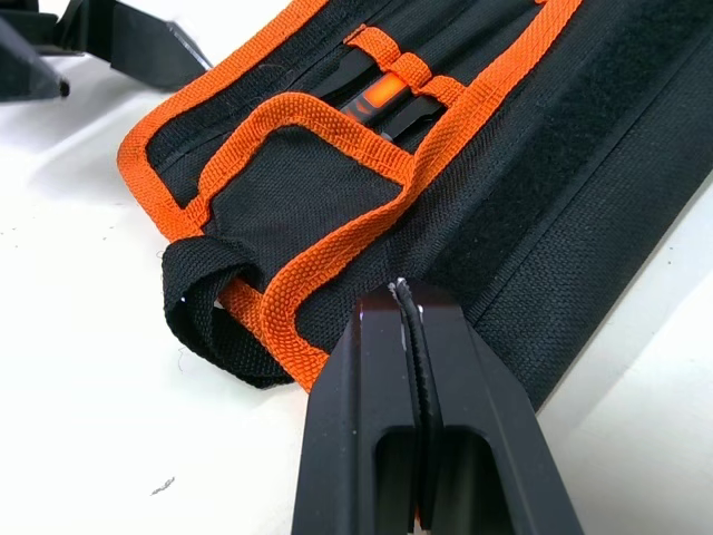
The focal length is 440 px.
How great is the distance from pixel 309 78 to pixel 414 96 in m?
0.040

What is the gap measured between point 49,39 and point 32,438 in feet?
0.529

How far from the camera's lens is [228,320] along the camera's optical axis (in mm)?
112

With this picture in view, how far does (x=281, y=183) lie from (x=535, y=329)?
82 millimetres

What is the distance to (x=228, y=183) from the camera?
13.7 centimetres

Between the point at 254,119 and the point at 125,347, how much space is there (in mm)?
77

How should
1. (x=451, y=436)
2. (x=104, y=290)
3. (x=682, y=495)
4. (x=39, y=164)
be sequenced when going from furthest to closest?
(x=39, y=164) → (x=104, y=290) → (x=682, y=495) → (x=451, y=436)

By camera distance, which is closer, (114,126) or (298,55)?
(298,55)

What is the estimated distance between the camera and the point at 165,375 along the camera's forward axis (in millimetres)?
113

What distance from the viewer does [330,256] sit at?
0.109 meters

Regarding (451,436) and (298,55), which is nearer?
(451,436)

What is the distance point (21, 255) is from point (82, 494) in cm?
9.5

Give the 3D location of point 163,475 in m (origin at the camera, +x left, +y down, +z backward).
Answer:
(0.045, 0.048, -0.099)

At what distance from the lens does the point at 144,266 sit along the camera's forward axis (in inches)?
5.35

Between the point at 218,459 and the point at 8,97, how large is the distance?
0.129 metres

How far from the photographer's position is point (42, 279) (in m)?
0.143

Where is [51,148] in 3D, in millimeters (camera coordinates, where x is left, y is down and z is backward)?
(135, -52, -190)

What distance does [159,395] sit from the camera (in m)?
0.110

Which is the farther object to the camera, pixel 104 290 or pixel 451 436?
pixel 104 290

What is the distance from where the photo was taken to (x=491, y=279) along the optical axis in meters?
0.104

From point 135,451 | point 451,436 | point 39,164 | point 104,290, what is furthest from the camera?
point 39,164

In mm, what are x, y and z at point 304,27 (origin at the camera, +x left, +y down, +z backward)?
(19, -89, -161)

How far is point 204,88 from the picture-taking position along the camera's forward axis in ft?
0.517
